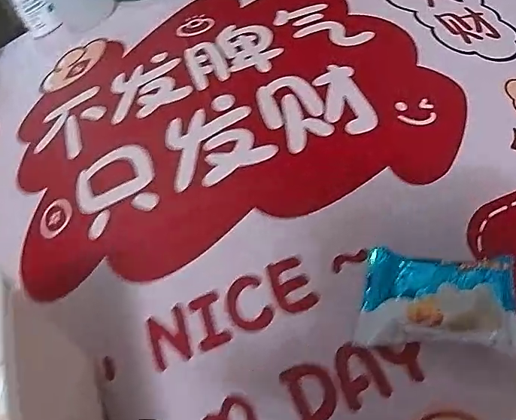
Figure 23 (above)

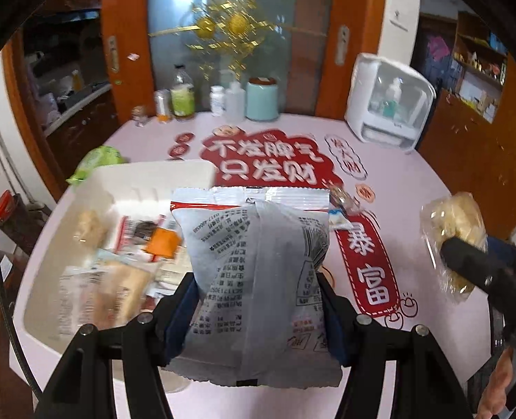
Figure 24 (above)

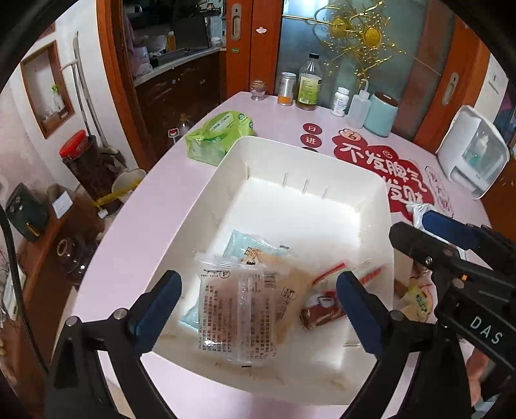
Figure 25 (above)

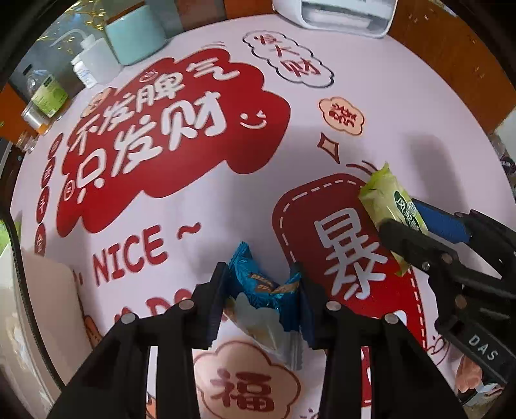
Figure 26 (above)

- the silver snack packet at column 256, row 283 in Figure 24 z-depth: 7.3cm
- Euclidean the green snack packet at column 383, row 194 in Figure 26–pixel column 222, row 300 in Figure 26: 11.3cm
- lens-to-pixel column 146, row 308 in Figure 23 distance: 24.7cm
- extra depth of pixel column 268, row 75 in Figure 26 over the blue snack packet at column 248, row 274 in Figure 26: 8.6cm
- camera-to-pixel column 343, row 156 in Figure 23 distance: 27.6cm
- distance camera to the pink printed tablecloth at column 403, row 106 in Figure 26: 17.6cm
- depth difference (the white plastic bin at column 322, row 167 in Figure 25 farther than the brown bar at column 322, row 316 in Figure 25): 8.0cm
